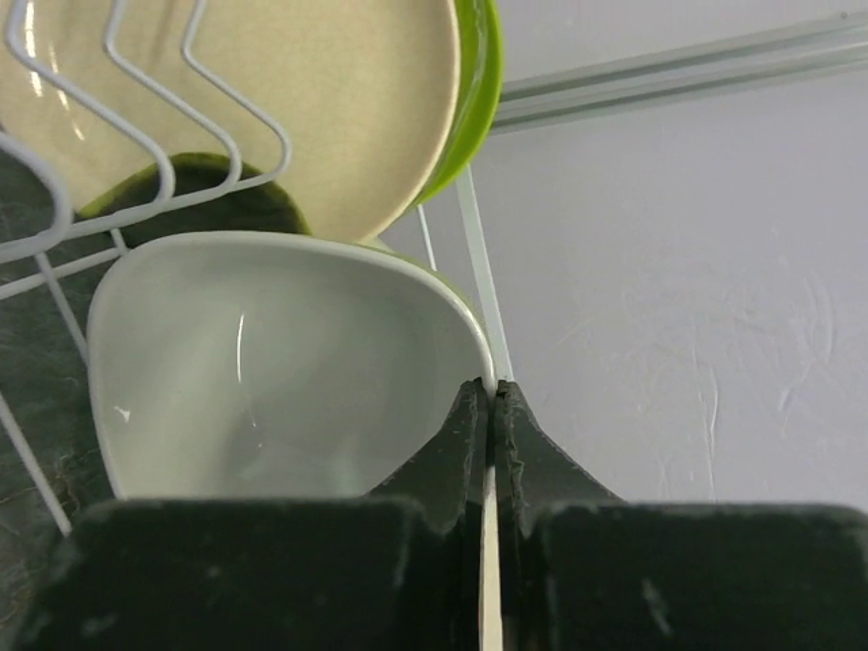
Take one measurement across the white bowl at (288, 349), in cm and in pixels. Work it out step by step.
True size ≈ 9.9 cm
Edge pixels: (90, 364), (491, 364)
Size in the image = 491 − 90 = 401 px
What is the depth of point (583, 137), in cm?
48.2
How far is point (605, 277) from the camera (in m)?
0.44
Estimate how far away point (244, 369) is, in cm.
16.9
